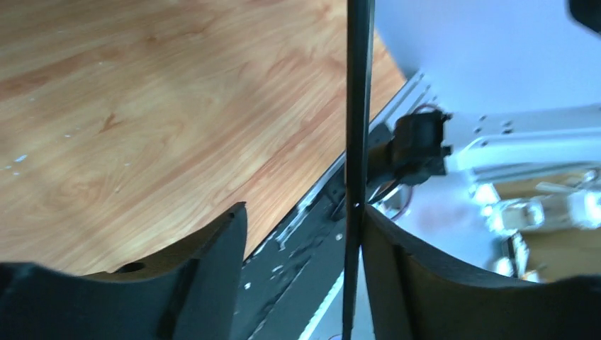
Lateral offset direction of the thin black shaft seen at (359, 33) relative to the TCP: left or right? right
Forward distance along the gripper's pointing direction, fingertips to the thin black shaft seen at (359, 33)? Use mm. about 8 mm
